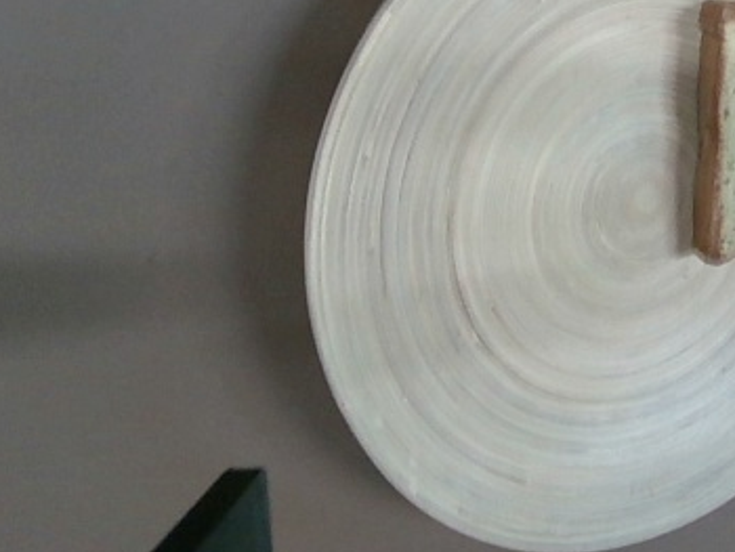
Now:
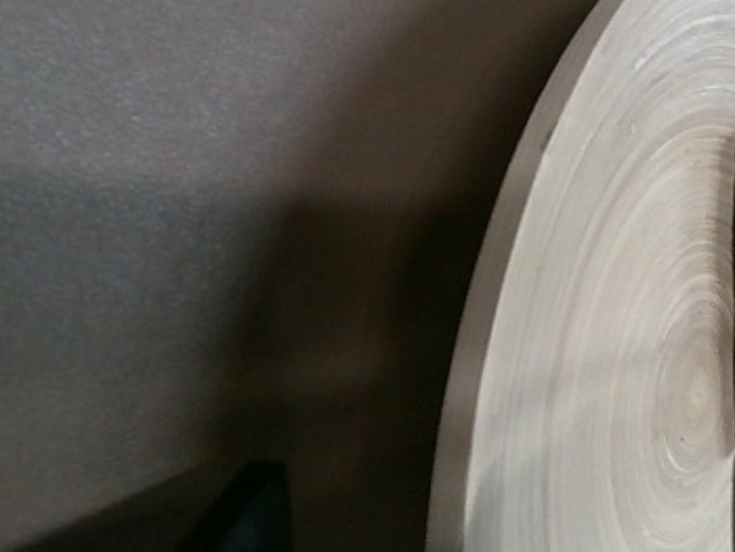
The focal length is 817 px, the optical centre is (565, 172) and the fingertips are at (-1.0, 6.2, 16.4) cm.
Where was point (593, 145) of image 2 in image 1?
[480, 8]
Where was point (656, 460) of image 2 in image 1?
[586, 237]
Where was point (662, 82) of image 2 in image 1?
out of view
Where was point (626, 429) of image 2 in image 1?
[551, 207]
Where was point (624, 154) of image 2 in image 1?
[535, 16]
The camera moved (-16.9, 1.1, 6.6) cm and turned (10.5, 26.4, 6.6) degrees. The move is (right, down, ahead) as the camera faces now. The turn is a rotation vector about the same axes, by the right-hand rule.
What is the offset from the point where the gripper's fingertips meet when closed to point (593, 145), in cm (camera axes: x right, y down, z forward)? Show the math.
Same point in image 1: (480, 8)
Lens distortion: small
Corrected for the turn = (480, 8) rotated by (-10.5, -26.4, -6.6) degrees = (41, 184)
Parallax in x = 41 - 593 = -552 px
Pixels from centre = 41 - 565 = -524 px
Depth = (focal length · move right - pixels from centre · move ahead) / parallax = (817 · (-16.9) - (-524) · 6.6) / (-552) = (-13807.3 - (-3458.4)) / (-552) = -10348.9 / (-552) = 18.7 cm
Right of the camera = (x - centre x) · depth / focal length = (593 - 565) · 18.7 / 817 = 0.6 cm
Down from the camera = (y - centre y) · depth / focal length = (145 - 172) · 18.7 / 817 = -0.6 cm
Offset = (right, down, depth) - fingertips = (0.6, -0.6, 18.7) - (-1.0, 6.2, 16.4) = (1.6, -6.8, 2.3) cm
Would the fingertips close on that exact spot? no
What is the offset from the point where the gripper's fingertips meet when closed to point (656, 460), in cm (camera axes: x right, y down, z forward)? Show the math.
Same point in image 1: (586, 237)
Lens distortion: small
Corrected for the turn = (586, 237) rotated by (-10.5, -26.4, -6.6) degrees = (197, 430)
Parallax in x = 197 - 656 = -459 px
Pixels from centre = 197 - 565 = -368 px
Depth = (focal length · move right - pixels from centre · move ahead) / parallax = (817 · (-16.9) - (-368) · 6.6) / (-459) = (-13807.3 - (-2428.8)) / (-459) = -11378.5 / (-459) = 24.8 cm
Right of the camera = (x - centre x) · depth / focal length = (656 - 565) · 24.8 / 817 = 2.8 cm
Down from the camera = (y - centre y) · depth / focal length = (460 - 172) · 24.8 / 817 = 8.7 cm
Offset = (right, down, depth) - fingertips = (2.8, 8.7, 24.8) - (-1.0, 6.2, 16.4) = (3.8, 2.5, 8.4) cm
Would the fingertips close on that exact spot? no
